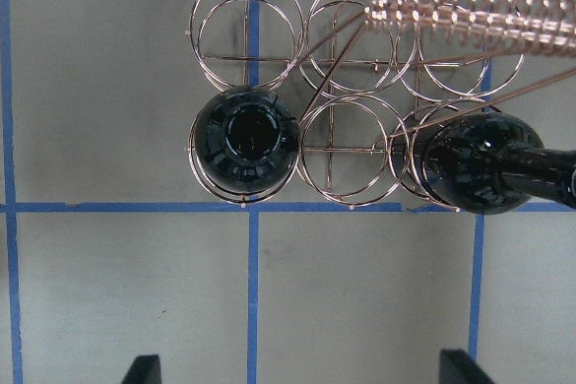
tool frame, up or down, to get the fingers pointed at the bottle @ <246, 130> up
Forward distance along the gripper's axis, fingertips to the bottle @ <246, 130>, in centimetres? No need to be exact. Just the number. 14
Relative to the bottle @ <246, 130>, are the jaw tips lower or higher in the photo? lower
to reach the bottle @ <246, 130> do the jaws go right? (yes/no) no
